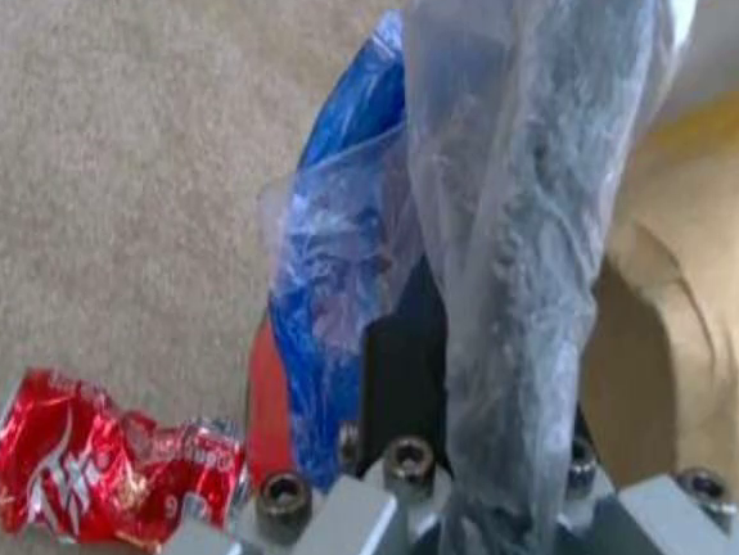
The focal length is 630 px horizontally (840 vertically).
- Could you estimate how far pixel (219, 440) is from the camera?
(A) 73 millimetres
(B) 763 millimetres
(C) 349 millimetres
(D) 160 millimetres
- (C) 349 millimetres
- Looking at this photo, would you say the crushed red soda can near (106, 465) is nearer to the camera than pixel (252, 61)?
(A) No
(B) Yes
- (B) Yes
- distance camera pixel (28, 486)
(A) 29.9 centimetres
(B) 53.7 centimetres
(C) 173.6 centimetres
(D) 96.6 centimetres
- (A) 29.9 centimetres
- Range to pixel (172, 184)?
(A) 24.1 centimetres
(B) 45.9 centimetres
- (B) 45.9 centimetres
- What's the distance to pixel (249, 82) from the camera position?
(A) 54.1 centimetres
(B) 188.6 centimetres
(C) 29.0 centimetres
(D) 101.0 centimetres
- (A) 54.1 centimetres
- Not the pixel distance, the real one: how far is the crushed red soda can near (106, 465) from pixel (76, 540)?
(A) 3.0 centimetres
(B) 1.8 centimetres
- (A) 3.0 centimetres
